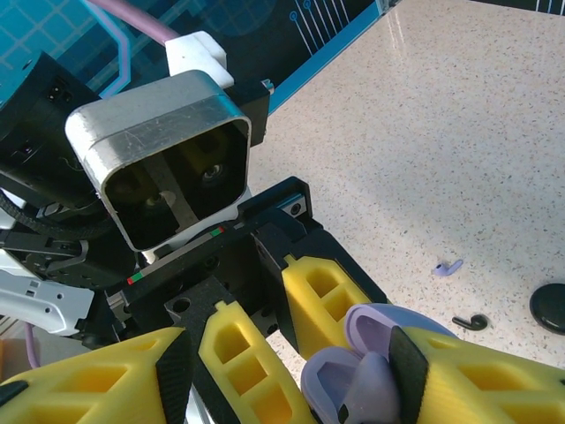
1. If the image gets a direction arrow showing which way the gripper must move to reach the lilac earbud at (x=442, y=269), does it point left or right?
right
2. Suppose the picture is shown in a mirror. Does the black disc then appear on the right?
no
3. Were this image turned on its side counterclockwise, would the lilac earbud at (x=442, y=269) be shown above or below the black disc?
below
